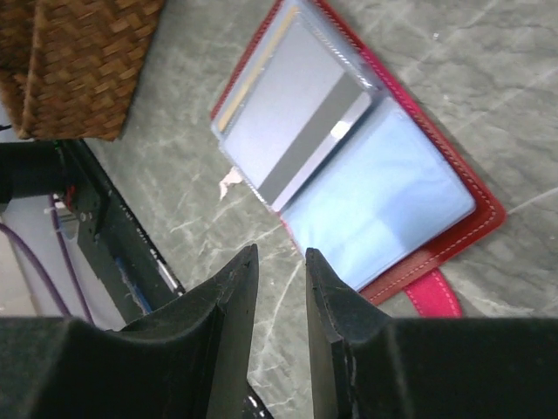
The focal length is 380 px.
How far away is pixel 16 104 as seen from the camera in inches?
13.56

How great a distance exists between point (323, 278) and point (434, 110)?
0.326 ft

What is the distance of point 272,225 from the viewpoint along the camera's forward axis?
0.244 m

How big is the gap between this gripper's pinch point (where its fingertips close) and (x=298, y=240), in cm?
6.8

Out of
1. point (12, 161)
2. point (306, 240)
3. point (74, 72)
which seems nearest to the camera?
point (306, 240)

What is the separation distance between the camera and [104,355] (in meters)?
0.039

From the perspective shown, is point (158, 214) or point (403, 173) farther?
point (158, 214)

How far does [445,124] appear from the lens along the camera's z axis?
159 millimetres

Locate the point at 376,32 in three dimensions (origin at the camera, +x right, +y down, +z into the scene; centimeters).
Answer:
(4.6, -8.2, 17.4)

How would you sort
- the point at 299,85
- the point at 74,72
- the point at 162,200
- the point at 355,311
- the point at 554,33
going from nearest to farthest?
1. the point at 355,311
2. the point at 554,33
3. the point at 299,85
4. the point at 74,72
5. the point at 162,200

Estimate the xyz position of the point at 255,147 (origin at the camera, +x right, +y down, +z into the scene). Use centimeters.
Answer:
(-1.3, -3.5, 21.5)

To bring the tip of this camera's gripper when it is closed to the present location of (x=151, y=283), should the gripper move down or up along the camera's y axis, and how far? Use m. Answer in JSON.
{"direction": "down", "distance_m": 0.054}

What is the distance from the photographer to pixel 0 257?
28.22 inches

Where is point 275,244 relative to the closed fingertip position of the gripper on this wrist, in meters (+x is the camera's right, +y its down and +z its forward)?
(-0.003, 0.005, 0.095)

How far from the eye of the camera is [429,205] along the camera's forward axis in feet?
0.520

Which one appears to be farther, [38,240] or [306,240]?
[38,240]

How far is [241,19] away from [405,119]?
129mm

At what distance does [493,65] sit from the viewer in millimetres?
143

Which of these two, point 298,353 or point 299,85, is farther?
point 298,353

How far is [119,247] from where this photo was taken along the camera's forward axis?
16.03 inches

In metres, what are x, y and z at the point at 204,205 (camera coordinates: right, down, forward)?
(-0.056, -0.003, 0.291)

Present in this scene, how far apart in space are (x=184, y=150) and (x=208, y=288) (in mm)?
216

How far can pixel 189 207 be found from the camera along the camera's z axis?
30.6cm

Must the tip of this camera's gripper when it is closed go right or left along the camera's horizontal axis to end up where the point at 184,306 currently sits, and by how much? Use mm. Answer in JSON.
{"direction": "left", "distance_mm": 22}

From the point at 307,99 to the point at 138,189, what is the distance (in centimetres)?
23.1

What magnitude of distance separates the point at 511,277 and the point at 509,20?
0.328 feet

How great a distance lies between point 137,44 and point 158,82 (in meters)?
0.031
